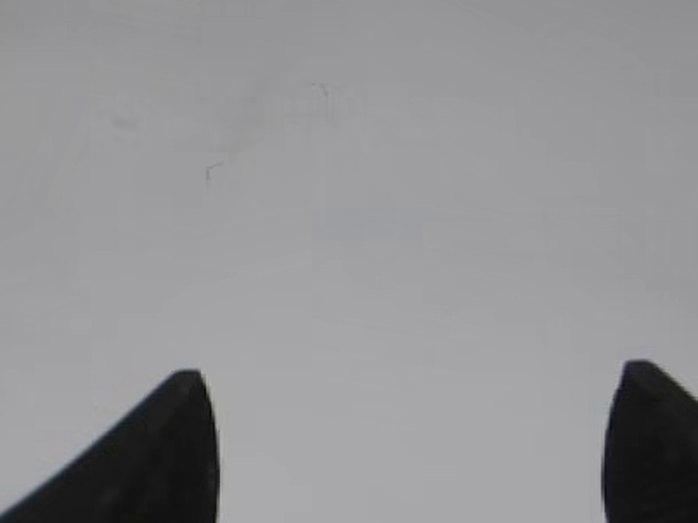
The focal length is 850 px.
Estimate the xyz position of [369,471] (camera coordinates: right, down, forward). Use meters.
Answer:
(0.008, 0.084, 0.339)

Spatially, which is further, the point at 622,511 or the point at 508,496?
the point at 508,496

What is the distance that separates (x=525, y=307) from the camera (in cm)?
38.9

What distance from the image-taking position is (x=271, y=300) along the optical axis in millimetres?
389

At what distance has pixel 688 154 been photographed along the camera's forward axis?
1.488ft

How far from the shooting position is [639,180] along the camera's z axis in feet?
1.446

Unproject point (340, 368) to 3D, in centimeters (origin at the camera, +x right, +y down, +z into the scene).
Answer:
(-0.4, 4.6, 36.8)

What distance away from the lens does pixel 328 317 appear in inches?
15.10

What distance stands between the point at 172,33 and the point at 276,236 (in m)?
0.161

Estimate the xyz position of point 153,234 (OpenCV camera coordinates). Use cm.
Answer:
(-9.1, -1.3, 40.9)

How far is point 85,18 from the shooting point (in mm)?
504

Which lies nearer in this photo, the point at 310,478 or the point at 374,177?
the point at 310,478

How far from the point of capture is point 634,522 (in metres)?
0.106

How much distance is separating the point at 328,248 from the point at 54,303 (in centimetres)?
12.2

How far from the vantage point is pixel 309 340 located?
14.79 inches

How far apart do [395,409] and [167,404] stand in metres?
0.256

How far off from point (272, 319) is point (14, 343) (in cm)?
10.6

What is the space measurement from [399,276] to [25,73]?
0.235 m

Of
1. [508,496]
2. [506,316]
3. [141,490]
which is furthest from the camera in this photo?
[506,316]

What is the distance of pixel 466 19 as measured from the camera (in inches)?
20.43

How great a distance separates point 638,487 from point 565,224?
327 mm

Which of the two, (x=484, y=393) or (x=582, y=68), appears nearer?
(x=484, y=393)

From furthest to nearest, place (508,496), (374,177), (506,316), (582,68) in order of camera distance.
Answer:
(582,68), (374,177), (506,316), (508,496)
